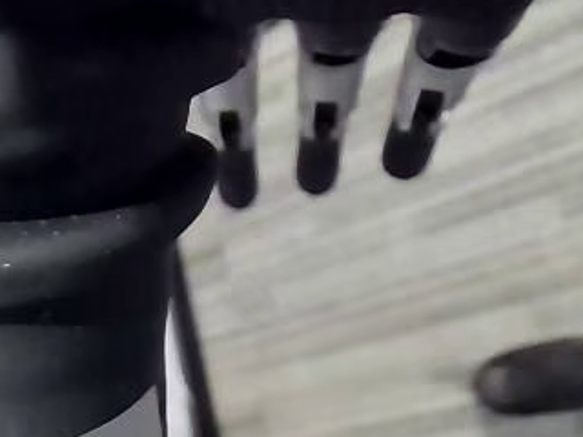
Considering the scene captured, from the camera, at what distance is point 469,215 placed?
0.582m

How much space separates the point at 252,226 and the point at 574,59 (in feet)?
1.292

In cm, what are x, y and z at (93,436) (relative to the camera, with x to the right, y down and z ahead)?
(-2.4, 2.6, 6.4)

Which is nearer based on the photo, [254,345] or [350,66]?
[350,66]

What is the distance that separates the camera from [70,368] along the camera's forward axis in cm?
5.9

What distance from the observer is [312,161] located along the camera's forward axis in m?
0.180

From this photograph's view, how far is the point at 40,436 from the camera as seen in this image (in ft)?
0.200

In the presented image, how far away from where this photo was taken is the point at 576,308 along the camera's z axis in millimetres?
522

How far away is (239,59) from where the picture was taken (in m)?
0.075

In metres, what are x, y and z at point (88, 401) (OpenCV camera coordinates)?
(-0.024, 0.021, 0.062)

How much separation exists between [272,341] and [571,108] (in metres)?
0.405

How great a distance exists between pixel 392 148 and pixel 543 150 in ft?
1.445

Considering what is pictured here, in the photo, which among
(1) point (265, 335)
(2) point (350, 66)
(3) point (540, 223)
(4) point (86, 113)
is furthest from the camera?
(1) point (265, 335)

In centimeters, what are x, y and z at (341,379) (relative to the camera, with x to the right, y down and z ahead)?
(5.7, 18.2, 60.9)

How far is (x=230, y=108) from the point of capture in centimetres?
14.4

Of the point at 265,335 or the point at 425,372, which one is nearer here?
the point at 425,372

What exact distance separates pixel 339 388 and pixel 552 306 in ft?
0.771

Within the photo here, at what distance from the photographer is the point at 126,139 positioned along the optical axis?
5.5 centimetres

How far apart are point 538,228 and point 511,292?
68 mm

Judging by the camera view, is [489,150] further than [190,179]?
Yes

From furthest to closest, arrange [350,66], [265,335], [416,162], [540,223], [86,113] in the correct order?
[265,335] → [540,223] → [416,162] → [350,66] → [86,113]

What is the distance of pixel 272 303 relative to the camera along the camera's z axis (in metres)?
0.668

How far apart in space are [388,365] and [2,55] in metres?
0.582
